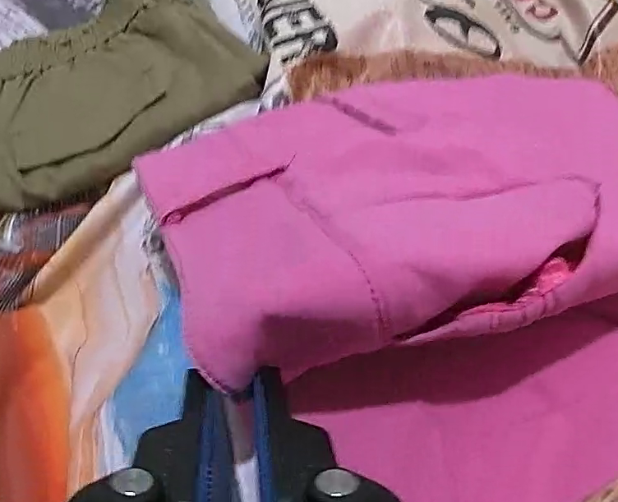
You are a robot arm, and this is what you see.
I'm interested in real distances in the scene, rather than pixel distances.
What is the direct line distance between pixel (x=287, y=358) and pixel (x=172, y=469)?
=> 1.9 inches
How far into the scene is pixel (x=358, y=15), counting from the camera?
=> 12.6 inches
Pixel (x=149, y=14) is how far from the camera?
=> 14.3 inches
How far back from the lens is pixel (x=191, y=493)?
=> 3.0 inches
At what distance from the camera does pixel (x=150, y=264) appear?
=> 10.2 inches
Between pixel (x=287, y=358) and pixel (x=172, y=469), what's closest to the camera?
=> pixel (x=172, y=469)
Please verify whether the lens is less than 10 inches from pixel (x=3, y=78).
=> no
